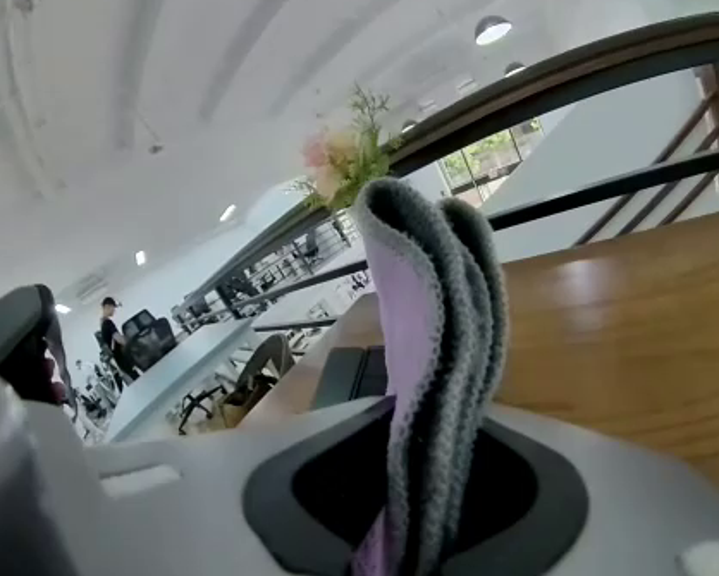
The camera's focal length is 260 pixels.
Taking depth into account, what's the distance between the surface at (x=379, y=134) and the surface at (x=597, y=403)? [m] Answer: My estimate is 0.369 metres.
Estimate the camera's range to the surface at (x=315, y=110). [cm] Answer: Close to 511.9 centimetres.
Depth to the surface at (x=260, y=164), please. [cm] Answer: I'd say 520.3 centimetres.
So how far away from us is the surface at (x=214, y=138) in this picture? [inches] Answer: It's 173.7 inches away.
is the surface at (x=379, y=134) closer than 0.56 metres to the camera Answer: yes
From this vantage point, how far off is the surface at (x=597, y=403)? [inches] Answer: About 5.4 inches from the camera.
